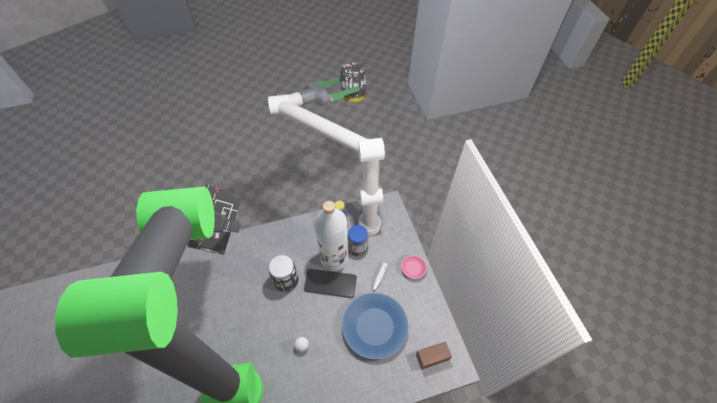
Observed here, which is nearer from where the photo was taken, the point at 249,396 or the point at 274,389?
the point at 249,396

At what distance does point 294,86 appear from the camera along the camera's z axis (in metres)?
2.831

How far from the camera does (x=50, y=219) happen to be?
7.343 feet

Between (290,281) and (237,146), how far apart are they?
1.553 metres

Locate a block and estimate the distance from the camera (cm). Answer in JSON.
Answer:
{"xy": [433, 355], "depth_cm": 110.6}

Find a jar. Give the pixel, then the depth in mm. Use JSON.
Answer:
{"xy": [358, 240], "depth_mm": 1233}

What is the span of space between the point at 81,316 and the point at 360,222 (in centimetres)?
91.2

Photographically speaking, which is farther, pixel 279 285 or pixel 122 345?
pixel 279 285

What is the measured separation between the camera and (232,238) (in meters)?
1.346

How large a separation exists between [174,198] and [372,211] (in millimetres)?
637

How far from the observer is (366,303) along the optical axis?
1215 millimetres

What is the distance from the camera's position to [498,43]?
2.296 m

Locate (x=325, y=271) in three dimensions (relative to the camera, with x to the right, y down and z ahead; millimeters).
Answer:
(-104, 219, 1275)

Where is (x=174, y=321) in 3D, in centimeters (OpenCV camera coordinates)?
(-26.5, 17.2, 58.6)

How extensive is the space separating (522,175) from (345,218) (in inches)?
65.37

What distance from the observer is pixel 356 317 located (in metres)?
1.198

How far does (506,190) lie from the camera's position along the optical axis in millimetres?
2354

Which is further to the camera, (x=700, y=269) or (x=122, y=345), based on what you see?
(x=700, y=269)

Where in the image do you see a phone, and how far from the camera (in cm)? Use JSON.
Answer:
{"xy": [330, 283], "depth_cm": 125.3}

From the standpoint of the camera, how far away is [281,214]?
2260 mm

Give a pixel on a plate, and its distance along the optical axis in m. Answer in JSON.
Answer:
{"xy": [374, 325], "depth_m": 1.187}
